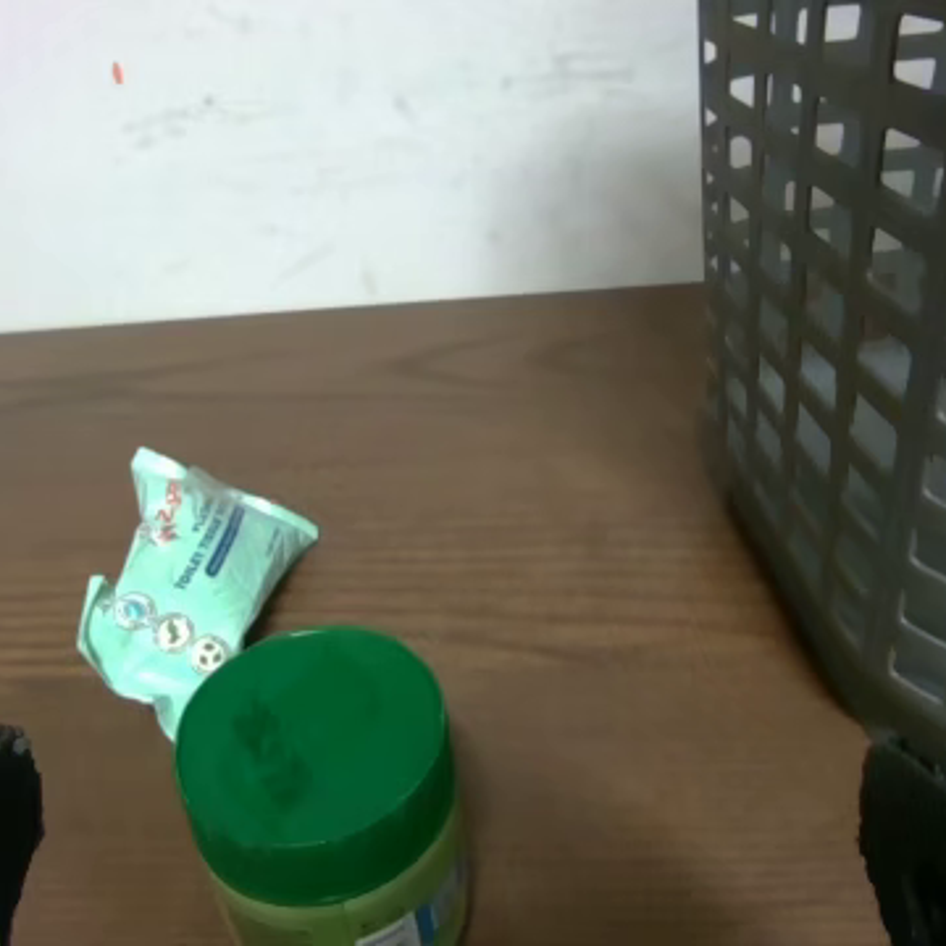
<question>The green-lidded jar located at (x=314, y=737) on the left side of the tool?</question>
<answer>Yes</answer>
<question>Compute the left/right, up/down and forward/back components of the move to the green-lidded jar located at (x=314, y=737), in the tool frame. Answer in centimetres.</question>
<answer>Left: 3.0 cm, down: 7.4 cm and forward: 8.4 cm</answer>
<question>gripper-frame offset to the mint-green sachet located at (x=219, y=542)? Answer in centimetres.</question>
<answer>Left: 8.8 cm, down: 10.1 cm and forward: 22.0 cm</answer>
